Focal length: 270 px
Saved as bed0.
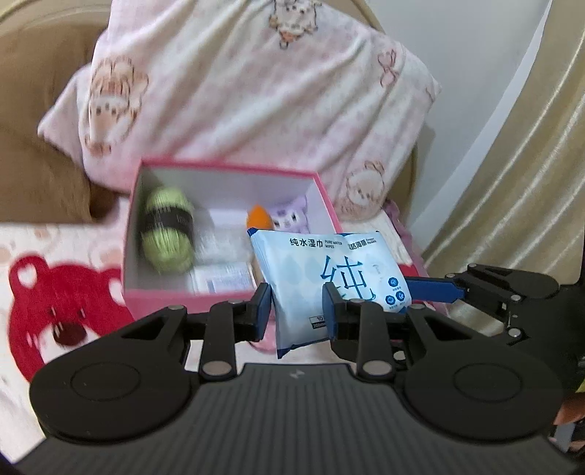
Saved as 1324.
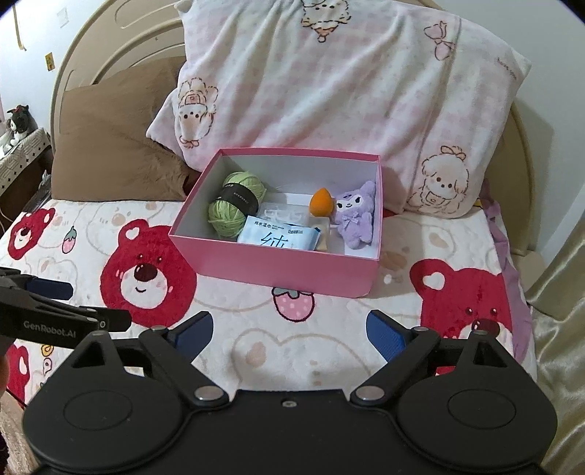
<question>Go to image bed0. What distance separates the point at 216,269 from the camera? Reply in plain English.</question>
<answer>I'd estimate 382 millimetres.</answer>
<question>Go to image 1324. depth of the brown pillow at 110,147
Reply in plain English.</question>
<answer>Roughly 525 millimetres.</answer>
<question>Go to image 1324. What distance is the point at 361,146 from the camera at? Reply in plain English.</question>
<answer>Close to 437 millimetres.</answer>
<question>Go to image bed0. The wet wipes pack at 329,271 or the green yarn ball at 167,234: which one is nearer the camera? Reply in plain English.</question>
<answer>The wet wipes pack is in front.</answer>
